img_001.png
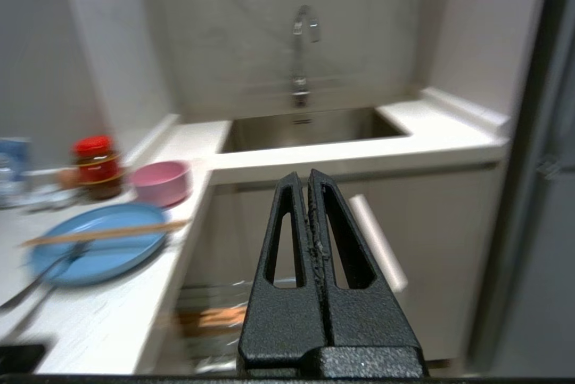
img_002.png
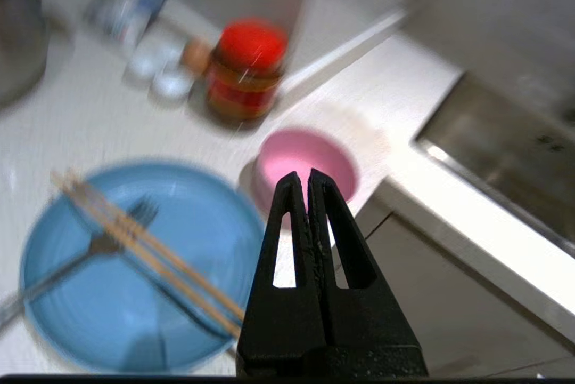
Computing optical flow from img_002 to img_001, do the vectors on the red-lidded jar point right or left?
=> left
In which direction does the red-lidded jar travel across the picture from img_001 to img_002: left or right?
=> right
